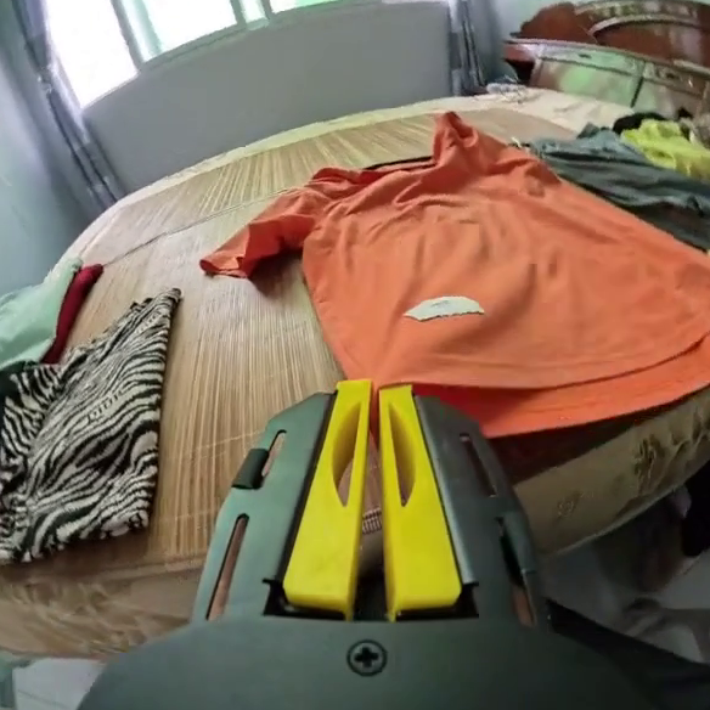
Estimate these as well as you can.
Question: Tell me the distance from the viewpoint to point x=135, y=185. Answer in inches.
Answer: 77.4 in

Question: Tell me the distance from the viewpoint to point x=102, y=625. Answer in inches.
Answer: 9.1 in

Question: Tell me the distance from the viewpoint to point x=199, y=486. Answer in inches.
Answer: 11.3 in

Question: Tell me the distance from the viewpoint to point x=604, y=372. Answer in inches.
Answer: 11.4 in

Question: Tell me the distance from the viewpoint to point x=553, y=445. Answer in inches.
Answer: 10.5 in

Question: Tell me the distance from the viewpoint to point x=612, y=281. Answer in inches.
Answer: 14.9 in

